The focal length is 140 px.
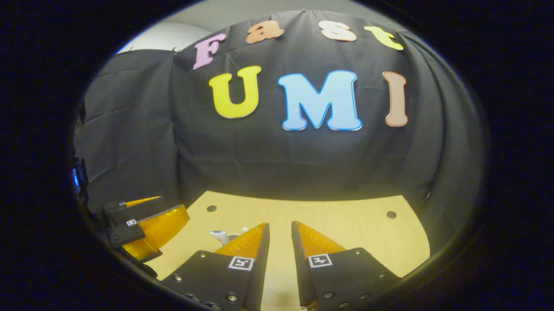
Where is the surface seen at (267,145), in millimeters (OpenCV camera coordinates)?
(-49, -73, 669)

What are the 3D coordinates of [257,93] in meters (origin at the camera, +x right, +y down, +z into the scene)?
(-0.095, -0.347, 0.570)

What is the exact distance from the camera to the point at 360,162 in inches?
22.59

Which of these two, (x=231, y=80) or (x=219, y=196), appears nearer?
(x=231, y=80)

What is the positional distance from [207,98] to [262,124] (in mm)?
390

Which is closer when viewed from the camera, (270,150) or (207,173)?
(270,150)

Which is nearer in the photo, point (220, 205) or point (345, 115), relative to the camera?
point (345, 115)

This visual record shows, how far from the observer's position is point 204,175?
2.810ft

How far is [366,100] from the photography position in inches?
17.99

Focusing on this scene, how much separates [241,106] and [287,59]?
1.111 feet

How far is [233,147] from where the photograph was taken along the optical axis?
2.363 feet

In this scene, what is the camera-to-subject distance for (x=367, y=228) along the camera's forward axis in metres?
0.400

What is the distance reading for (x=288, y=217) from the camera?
1.809 ft

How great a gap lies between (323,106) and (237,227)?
2.258 ft

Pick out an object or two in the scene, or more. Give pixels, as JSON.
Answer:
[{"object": "toothpaste", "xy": [218, 235]}]

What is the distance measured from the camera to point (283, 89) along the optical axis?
53.7cm

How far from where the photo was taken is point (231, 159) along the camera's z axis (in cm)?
75.6

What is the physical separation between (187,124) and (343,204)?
3.428 feet
